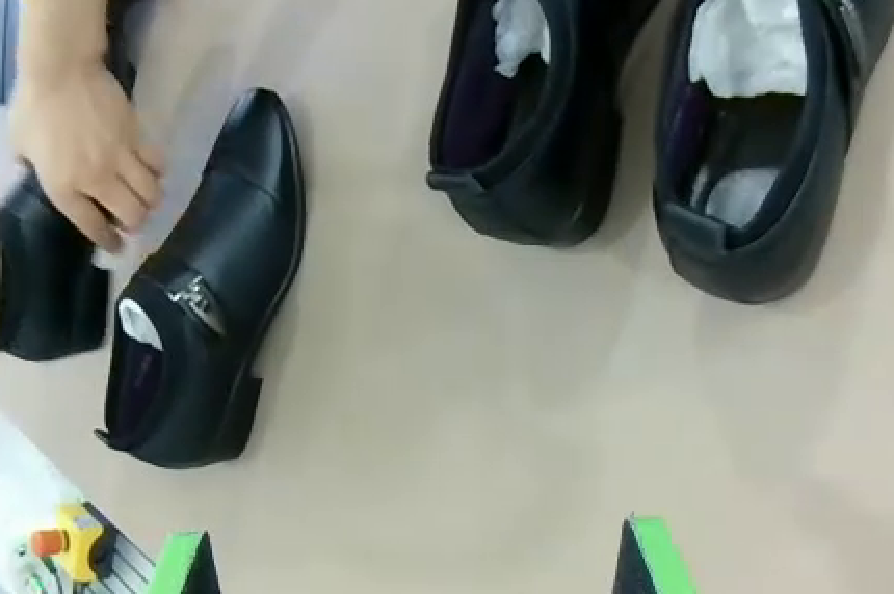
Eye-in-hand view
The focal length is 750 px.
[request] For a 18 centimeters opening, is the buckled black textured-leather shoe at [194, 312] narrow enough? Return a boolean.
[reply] True
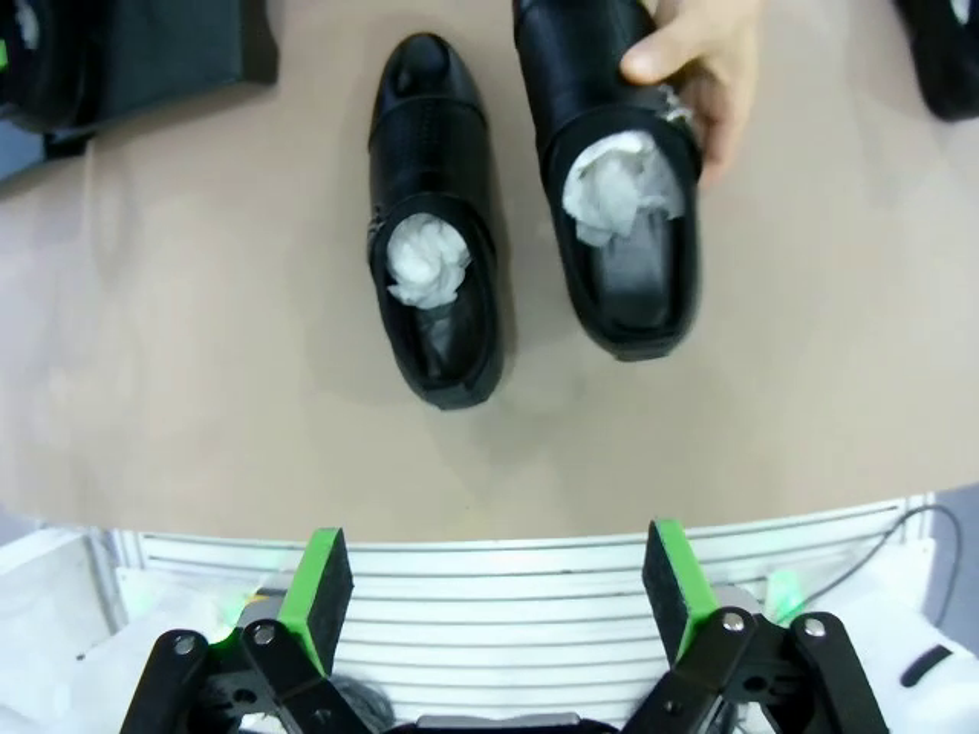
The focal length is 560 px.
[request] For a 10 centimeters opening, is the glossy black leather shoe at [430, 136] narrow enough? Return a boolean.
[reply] True
